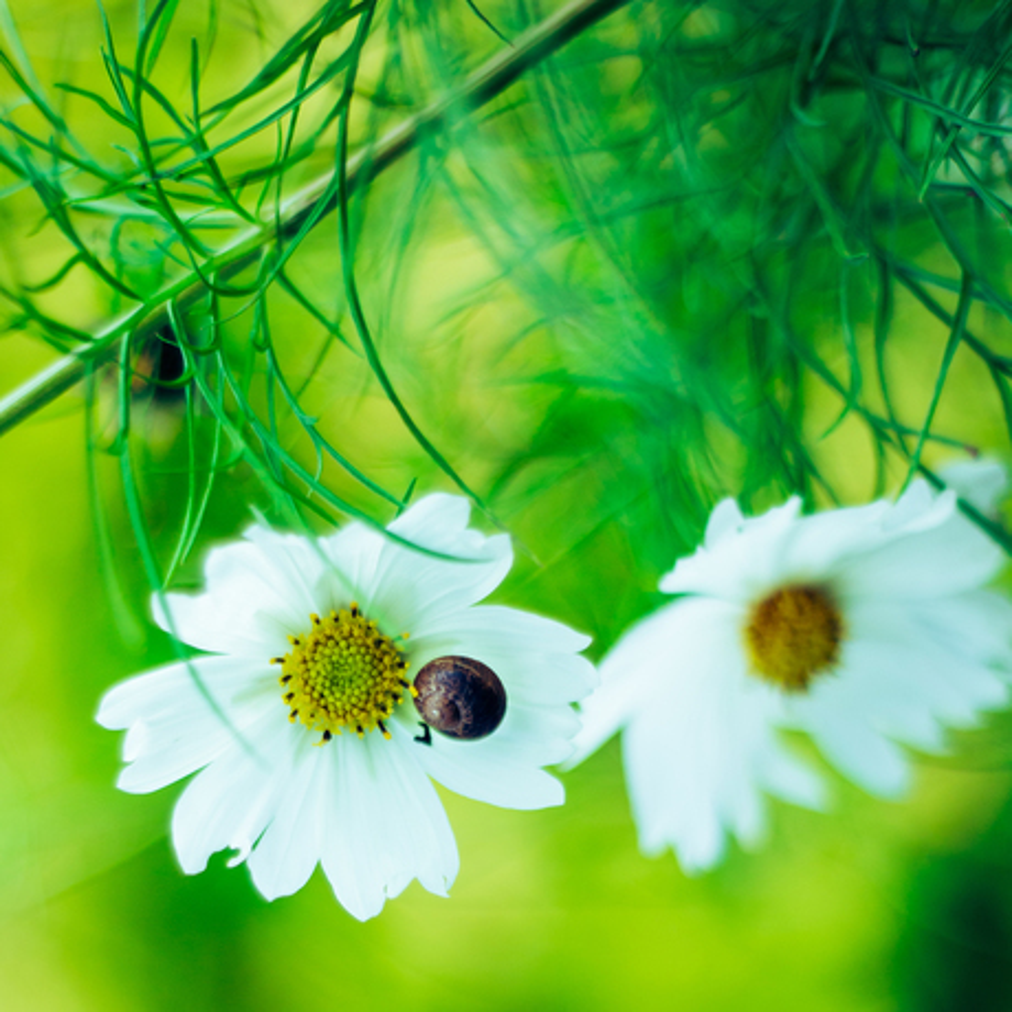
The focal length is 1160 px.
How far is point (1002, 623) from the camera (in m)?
0.173
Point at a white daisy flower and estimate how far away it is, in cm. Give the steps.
Position in the image: (348, 702)
Endpoints: (119, 777), (586, 636)
Size in pixels = √((586 - 119)² + (777 - 636)²) = 488 px
Real size ≈ 6.2 cm
Distance = focal length · real size / size in pixels = 1160 · 6.2 / 488 = 14.7 cm
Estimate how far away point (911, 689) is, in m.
0.190
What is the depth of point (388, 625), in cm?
15.8
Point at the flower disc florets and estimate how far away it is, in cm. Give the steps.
Position in the image: (344, 674)
Endpoints: (282, 674), (405, 678)
Size in pixels = √((405 - 282)² + (678 - 674)²) = 123 px
Real size ≈ 1.7 cm
Distance = focal length · real size / size in pixels = 1160 · 1.7 / 123 = 16.0 cm
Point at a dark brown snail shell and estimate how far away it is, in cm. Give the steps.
Position in the image: (460, 698)
Endpoints: (416, 678), (502, 716)
Size in pixels = √((502 - 416)² + (716 - 678)²) = 94 px
Real size ≈ 1.2 cm
Distance = focal length · real size / size in pixels = 1160 · 1.2 / 94 = 14.8 cm
